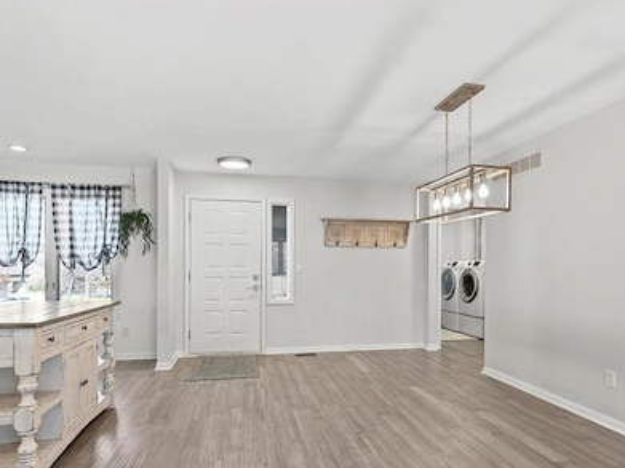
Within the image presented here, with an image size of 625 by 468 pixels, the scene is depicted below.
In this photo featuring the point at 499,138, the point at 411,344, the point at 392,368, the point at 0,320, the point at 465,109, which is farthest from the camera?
the point at 411,344

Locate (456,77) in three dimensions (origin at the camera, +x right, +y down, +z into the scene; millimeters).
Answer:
(918, -982, 2658)

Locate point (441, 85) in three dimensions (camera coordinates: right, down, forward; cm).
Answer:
(86, -97, 278)

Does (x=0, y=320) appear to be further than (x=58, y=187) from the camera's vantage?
No

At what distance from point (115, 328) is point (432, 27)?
4.98m

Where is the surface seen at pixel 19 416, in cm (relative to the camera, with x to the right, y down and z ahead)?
(-150, 94, 217)

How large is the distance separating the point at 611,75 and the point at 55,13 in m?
3.16

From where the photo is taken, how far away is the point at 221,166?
17.2 ft

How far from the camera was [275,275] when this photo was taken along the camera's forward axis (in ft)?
18.8

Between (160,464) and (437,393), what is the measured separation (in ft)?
8.08

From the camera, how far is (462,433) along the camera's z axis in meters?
2.84

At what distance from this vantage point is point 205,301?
5528 mm

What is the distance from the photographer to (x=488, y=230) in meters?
4.50

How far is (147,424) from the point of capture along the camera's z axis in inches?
124

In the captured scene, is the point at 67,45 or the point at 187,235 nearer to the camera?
the point at 67,45

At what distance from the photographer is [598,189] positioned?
3157 millimetres

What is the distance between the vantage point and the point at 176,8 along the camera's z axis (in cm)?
205

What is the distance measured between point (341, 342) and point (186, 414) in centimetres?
279

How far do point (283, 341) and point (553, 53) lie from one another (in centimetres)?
446

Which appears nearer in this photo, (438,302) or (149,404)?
(149,404)

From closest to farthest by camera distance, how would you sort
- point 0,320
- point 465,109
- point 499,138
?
point 0,320, point 465,109, point 499,138

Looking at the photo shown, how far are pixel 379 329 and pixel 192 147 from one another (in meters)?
3.44

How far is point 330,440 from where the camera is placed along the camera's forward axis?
9.10 feet
